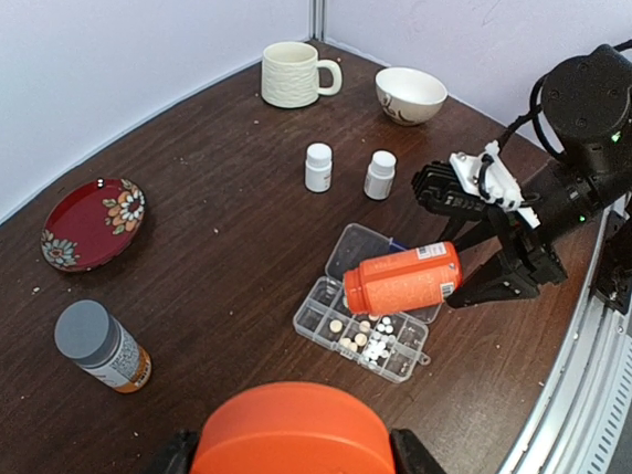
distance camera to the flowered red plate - 0.46 metres
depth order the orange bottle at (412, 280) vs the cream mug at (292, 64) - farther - the cream mug
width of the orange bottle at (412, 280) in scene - 0.05 metres
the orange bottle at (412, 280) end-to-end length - 0.10 metres
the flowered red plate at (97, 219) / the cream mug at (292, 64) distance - 0.37 metres
